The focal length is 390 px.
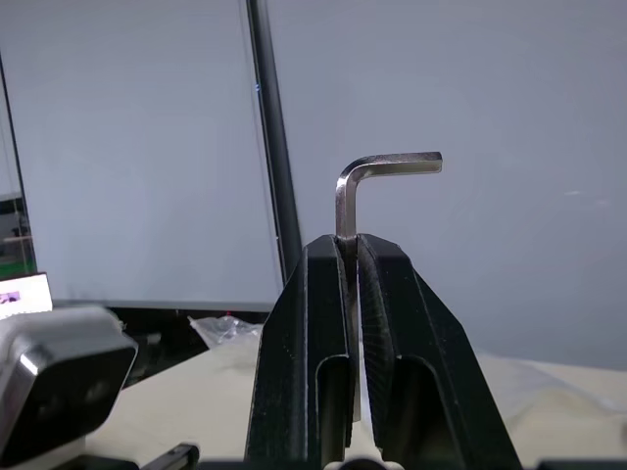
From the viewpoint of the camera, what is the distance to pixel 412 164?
9.6 cm

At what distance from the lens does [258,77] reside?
87.0 centimetres

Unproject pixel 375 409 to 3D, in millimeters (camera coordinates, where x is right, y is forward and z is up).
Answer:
(12, 69, -32)

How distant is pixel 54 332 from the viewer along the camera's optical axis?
0.118m

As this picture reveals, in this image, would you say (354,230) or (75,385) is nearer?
(354,230)

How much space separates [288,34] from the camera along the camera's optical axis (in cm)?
82.5

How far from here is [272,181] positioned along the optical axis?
910 mm

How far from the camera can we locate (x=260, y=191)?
0.940 meters

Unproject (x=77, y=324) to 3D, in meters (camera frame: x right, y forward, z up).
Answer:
(-0.074, 0.122, -0.029)

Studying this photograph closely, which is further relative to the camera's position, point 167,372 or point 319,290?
point 167,372

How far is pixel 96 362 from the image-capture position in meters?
0.126

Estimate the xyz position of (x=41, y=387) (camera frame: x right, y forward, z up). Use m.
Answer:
(-0.080, 0.114, -0.046)

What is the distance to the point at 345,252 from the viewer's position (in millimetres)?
89

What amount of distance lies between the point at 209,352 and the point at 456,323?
0.740 metres

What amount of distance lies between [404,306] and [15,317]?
0.397 ft

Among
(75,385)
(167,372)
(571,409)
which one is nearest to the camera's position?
(75,385)

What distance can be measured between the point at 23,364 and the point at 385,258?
0.112 m

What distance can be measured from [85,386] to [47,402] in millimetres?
11

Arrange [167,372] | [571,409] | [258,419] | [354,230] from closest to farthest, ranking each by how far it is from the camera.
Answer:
[258,419]
[354,230]
[571,409]
[167,372]

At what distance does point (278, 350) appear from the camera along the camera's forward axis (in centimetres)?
6.2

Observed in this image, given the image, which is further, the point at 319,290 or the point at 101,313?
the point at 101,313

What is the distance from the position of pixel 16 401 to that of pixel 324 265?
0.110 meters

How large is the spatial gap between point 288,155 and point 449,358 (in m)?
0.850
